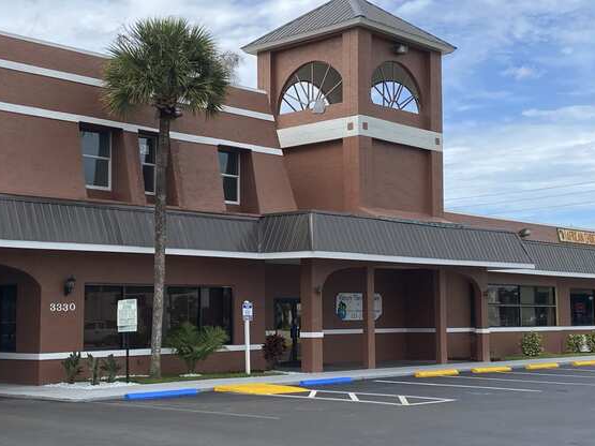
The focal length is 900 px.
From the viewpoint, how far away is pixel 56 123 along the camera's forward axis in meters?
24.4

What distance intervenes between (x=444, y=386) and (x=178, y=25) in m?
11.4

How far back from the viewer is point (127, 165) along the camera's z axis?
25779 millimetres

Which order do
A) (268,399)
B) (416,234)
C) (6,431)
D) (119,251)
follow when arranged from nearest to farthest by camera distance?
(6,431) → (268,399) → (119,251) → (416,234)

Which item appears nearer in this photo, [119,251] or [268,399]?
[268,399]

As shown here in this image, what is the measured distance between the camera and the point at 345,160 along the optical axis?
101 ft

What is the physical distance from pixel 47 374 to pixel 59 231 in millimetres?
3649

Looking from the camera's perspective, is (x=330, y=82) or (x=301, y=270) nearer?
(x=301, y=270)

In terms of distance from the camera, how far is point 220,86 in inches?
917

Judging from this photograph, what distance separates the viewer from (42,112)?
2414 centimetres

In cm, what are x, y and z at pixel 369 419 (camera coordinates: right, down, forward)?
(124, 341, 1566)

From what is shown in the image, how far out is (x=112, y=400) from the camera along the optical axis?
1925 cm

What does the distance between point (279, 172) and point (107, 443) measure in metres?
18.4

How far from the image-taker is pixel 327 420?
1544 cm

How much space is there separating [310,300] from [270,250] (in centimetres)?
184

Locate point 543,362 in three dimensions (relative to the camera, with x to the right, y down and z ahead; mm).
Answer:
(8597, 4899, 31612)

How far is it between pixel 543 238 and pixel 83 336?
74.8 ft

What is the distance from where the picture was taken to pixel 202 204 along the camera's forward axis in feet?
89.3

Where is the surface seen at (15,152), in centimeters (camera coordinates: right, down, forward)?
(-725, -181, 2333)

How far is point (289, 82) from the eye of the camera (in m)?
33.6

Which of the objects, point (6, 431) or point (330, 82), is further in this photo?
point (330, 82)

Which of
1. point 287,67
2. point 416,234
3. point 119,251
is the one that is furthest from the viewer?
point 287,67

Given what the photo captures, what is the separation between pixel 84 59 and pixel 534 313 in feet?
70.4
